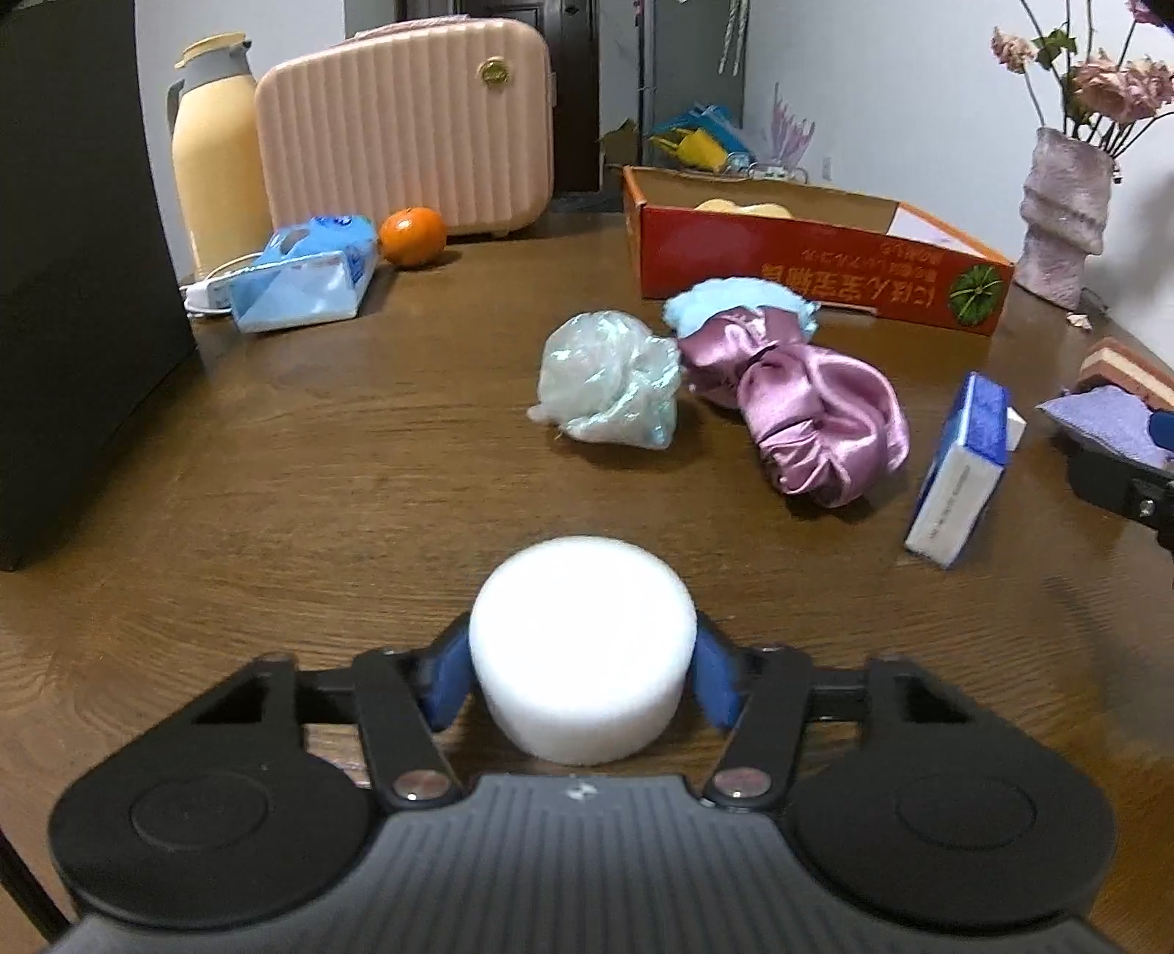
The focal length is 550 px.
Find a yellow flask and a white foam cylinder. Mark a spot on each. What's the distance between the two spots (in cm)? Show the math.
Yellow flask: at (217, 161), depth ≈ 42.2 cm
White foam cylinder: at (582, 646), depth ≈ 12.0 cm
Offset across the image ≈ 56.6 cm
Depth offset = 42.2 - 12.0 = 30.2 cm
Distance = sqrt(offset across the image^2 + depth offset^2) = sqrt(56.6^2 + 30.2^2) = 64.2 cm
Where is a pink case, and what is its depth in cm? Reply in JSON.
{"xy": [403, 132], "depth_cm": 42.7}
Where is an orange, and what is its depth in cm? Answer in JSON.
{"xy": [412, 235], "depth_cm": 43.2}
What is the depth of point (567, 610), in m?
0.127
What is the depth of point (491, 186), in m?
0.473
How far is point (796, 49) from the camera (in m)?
1.588
